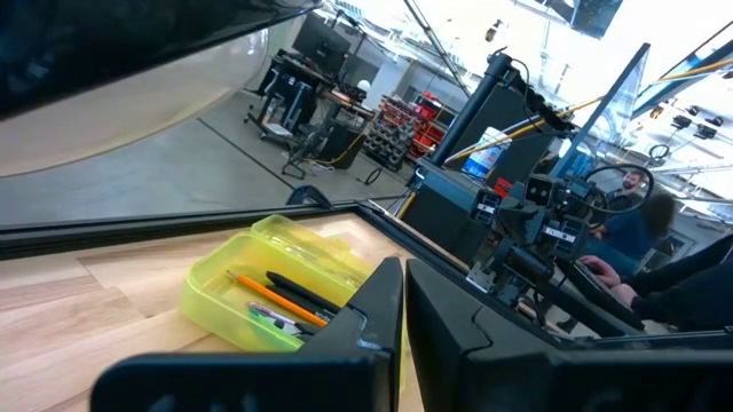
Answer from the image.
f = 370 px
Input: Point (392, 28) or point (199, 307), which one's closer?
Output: point (199, 307)
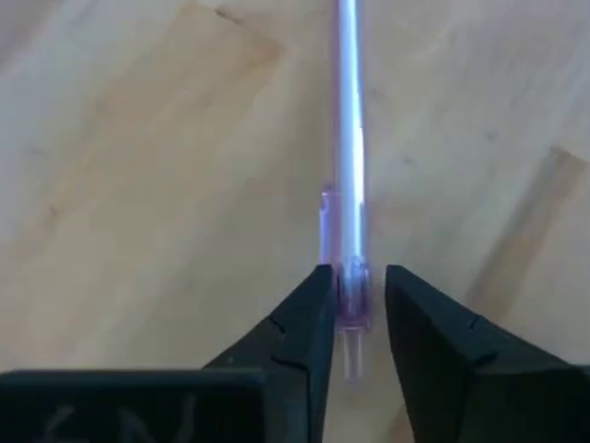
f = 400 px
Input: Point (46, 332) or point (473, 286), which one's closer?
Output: point (473, 286)
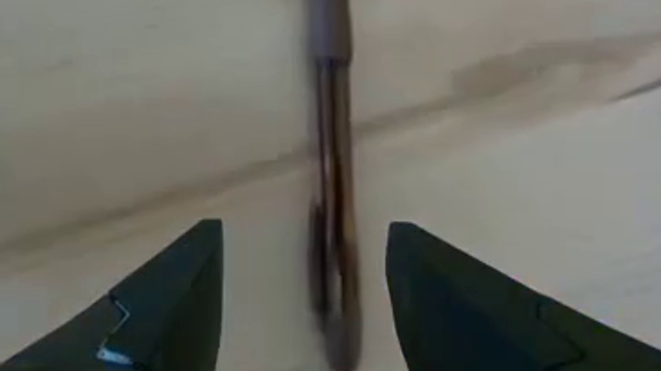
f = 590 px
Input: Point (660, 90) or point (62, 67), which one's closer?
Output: point (62, 67)
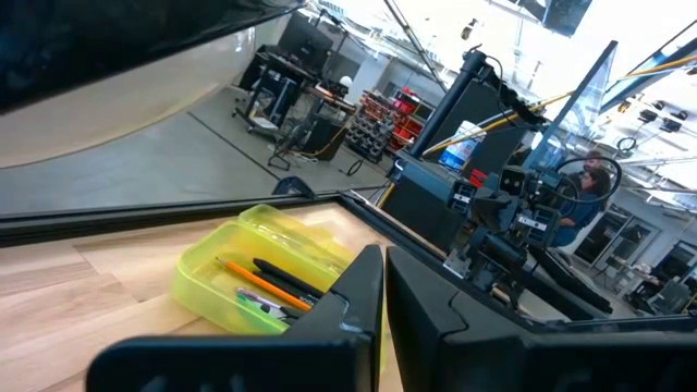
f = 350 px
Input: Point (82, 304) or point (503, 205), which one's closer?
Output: point (82, 304)
